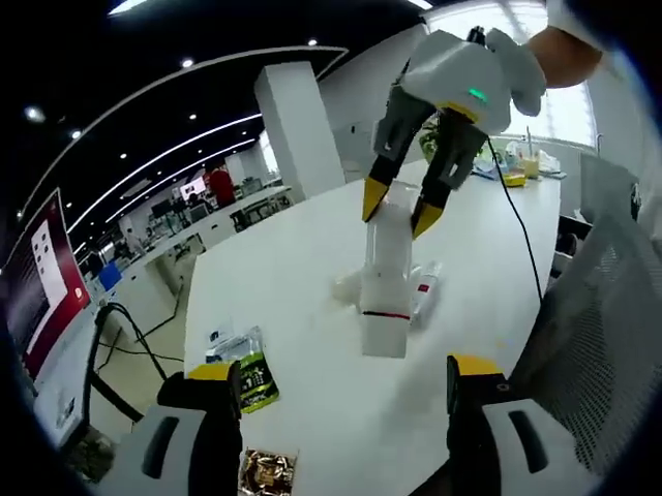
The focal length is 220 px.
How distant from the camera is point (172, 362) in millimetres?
1322

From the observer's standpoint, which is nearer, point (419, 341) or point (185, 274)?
point (419, 341)

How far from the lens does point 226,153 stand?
4.811 m

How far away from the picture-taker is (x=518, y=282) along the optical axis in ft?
0.855

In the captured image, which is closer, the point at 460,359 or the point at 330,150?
the point at 460,359

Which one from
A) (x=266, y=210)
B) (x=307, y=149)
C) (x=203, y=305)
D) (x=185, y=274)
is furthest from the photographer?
(x=266, y=210)

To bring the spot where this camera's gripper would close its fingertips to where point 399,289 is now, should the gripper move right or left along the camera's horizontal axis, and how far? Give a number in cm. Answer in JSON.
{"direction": "right", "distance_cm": 5.1}

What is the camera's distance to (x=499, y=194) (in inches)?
22.65

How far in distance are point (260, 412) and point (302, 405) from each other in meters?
0.058

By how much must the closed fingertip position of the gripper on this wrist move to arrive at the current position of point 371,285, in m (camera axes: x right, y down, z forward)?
(0.028, -0.030, 0.055)

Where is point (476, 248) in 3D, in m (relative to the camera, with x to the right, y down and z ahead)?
(0.267, -0.025, 0.372)

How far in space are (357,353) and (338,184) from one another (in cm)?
306.7

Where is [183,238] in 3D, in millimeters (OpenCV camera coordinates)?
(-1749, -255, 1962)

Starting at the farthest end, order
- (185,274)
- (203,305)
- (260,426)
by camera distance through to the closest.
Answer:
(185,274) > (203,305) > (260,426)

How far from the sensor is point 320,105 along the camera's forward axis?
2.458 meters

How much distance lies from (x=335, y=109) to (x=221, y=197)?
2.675 metres

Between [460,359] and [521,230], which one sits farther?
[521,230]

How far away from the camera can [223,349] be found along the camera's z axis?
1.049ft

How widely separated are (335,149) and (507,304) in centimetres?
310.1

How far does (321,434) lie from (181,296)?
314.0 centimetres

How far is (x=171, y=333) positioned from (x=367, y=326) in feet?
8.163

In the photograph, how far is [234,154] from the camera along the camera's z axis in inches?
189.65

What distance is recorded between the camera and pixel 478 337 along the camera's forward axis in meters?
0.219

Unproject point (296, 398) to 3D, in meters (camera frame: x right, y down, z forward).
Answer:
(-0.054, 0.165, 0.222)

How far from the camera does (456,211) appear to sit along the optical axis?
0.544 m

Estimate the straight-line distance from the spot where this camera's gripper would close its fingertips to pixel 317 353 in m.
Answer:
0.175

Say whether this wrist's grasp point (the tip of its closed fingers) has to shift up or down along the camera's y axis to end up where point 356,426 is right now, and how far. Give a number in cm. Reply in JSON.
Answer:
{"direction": "down", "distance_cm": 11.8}
